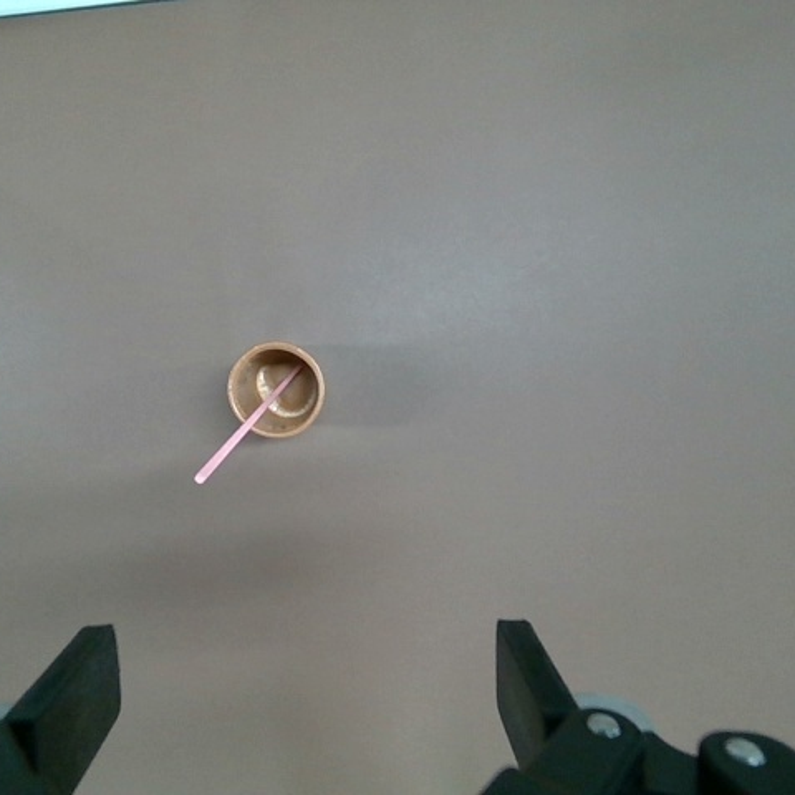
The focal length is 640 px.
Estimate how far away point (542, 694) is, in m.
0.117
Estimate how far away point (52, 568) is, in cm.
67.6
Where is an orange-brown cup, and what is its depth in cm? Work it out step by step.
Location: (267, 363)
Edge pixels: (243, 356), (310, 424)
Size in the image = √((310 - 243)² + (424 - 356)²) = 95 px
Actual size ≈ 9.0 cm
Depth = focal length · actual size / size in the image = 640 · 9.0 / 95 = 60.6 cm
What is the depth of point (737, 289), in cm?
64.7
